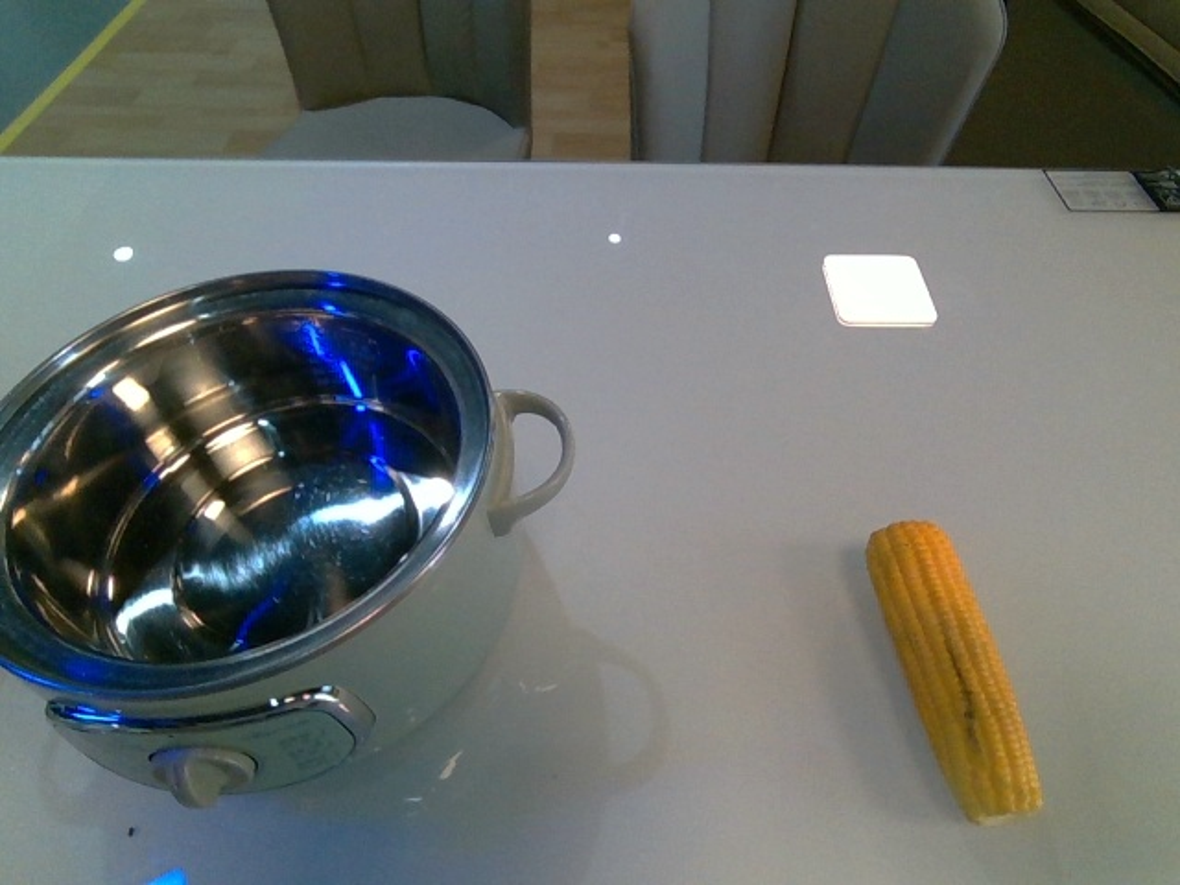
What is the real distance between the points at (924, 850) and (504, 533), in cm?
26.7
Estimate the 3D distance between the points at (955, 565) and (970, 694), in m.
0.072
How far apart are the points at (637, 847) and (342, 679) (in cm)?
18.0
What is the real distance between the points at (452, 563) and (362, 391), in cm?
13.2
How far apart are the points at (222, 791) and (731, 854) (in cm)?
24.1
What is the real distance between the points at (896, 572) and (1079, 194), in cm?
55.5
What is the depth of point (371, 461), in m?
0.436
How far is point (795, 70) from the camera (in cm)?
109.8
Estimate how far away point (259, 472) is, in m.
0.424
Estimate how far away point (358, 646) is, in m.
0.276
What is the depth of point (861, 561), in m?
0.432
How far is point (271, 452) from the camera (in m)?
0.408
